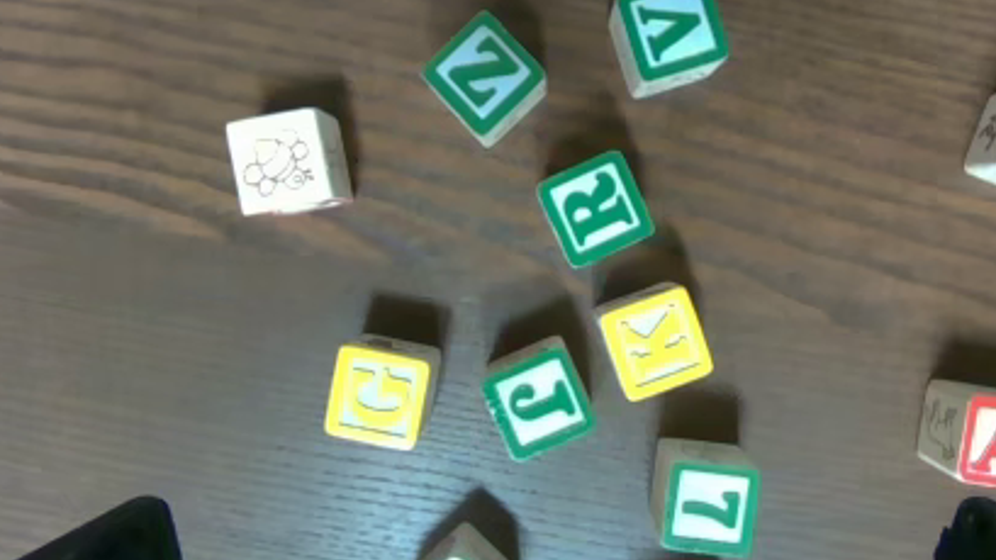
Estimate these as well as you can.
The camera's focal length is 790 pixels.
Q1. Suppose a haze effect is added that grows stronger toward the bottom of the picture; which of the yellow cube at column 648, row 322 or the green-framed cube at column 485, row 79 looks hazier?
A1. the yellow cube

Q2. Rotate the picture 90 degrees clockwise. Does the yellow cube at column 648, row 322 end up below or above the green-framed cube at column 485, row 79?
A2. below

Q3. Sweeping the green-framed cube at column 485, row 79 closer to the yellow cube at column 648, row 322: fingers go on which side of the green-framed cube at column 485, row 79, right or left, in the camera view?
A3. left

